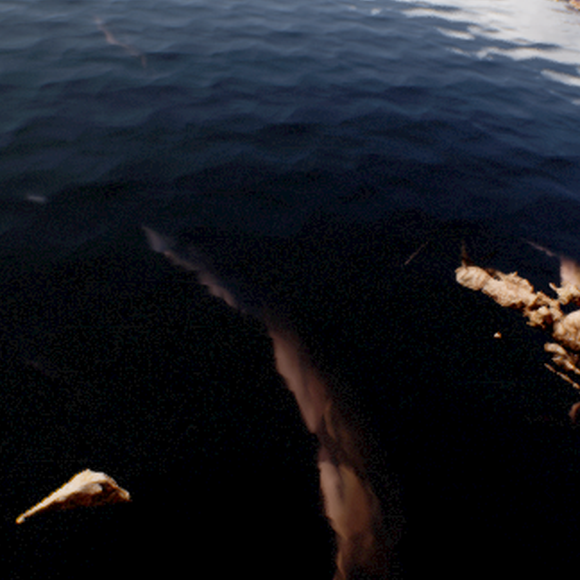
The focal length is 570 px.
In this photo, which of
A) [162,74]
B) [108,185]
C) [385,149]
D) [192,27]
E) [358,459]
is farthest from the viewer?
[192,27]

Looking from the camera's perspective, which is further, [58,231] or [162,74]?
[162,74]

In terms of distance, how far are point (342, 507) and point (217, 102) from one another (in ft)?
141

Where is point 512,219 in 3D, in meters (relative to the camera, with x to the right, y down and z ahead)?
(19.04, -6.05, 47.24)

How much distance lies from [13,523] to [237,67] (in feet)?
176

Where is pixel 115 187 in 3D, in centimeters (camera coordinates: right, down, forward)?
(-1290, -776, 4382)

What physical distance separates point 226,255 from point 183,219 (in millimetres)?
4980

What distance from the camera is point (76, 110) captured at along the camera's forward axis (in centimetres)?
5237

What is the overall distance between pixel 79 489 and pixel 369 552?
41.5ft

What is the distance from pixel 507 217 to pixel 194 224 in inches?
1026

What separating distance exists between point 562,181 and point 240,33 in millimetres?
44803

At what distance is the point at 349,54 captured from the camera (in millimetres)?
73356

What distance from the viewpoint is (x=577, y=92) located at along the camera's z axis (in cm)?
7427

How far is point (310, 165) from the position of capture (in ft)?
164

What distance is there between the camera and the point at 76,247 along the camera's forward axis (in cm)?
3810

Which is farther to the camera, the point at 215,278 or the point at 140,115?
the point at 140,115

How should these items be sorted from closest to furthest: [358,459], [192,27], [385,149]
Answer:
1. [358,459]
2. [385,149]
3. [192,27]

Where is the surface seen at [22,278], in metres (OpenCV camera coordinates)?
(-15.77, -0.75, 35.44)

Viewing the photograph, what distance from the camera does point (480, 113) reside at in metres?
64.0

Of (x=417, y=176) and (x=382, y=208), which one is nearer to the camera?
(x=382, y=208)

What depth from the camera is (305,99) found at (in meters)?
60.7

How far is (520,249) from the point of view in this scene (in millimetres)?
43940

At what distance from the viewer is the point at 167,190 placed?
44.3 metres
